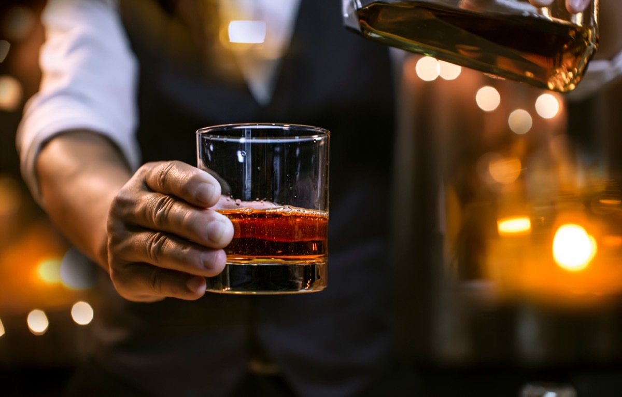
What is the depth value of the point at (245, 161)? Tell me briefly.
Along the camera's viewing axis, the point at (245, 161) is 43.1 centimeters out.
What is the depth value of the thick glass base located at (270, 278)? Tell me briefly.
Along the camera's viewing axis, the thick glass base located at (270, 278) is 43.0 centimeters out.
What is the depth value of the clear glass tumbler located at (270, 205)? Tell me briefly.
Along the camera's viewing axis, the clear glass tumbler located at (270, 205) is 43.5 centimeters out.
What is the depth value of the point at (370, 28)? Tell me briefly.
Along the camera's viewing axis, the point at (370, 28) is 46.6 centimeters out.
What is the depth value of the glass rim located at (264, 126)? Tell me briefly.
Along the camera's viewing axis, the glass rim located at (264, 126) is 43.3 centimeters out.
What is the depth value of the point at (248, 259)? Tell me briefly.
Along the camera's viewing axis, the point at (248, 259) is 43.4 centimeters out.
